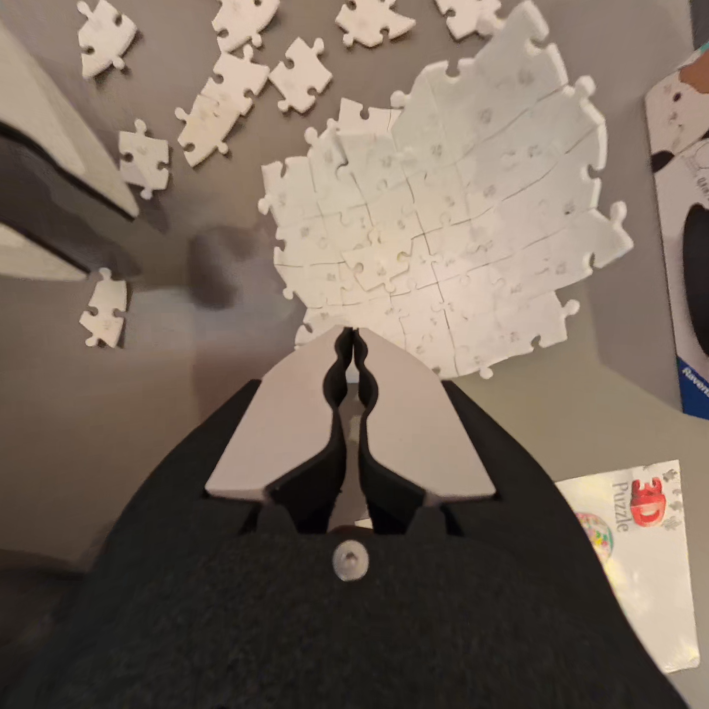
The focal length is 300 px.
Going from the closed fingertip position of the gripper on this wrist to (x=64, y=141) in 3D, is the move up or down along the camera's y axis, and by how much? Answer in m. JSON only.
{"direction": "up", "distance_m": 0.060}

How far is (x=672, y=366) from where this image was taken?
0.606ft

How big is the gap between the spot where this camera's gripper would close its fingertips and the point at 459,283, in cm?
5.6

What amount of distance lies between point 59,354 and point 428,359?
22.0cm

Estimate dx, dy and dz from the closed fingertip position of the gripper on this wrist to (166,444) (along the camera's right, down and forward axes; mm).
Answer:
(-118, 67, 45)

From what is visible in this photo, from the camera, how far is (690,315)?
17.0 centimetres

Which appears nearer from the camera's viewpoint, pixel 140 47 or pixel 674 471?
pixel 140 47

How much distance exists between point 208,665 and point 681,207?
26.4 centimetres

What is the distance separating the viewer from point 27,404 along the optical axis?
0.18 m

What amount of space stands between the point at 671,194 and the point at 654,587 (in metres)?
0.25

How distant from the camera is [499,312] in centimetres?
13.5

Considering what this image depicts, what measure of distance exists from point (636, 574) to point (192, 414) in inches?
12.10

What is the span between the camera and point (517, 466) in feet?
0.23

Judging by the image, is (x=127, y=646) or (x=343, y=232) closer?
(x=127, y=646)

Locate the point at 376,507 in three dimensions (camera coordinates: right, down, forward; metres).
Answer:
(0.014, 0.099, 0.191)

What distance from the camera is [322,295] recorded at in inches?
5.88

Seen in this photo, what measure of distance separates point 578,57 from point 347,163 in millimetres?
163

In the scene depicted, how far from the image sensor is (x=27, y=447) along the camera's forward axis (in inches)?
7.35

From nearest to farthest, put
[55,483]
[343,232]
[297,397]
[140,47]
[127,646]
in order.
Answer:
1. [127,646]
2. [297,397]
3. [343,232]
4. [140,47]
5. [55,483]

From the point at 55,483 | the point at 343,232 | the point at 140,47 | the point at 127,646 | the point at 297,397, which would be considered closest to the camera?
the point at 127,646

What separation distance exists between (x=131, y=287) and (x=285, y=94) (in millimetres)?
143

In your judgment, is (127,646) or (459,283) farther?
(459,283)

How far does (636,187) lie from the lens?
17.5cm

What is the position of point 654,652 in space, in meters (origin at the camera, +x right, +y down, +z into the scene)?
(0.204, 0.202, 0.202)

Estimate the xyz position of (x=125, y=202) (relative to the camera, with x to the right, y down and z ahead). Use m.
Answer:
(-0.089, -0.059, 0.116)

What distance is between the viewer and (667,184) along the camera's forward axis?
0.17 meters

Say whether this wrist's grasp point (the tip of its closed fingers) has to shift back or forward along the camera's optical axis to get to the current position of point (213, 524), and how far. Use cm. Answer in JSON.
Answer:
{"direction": "back", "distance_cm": 8.6}
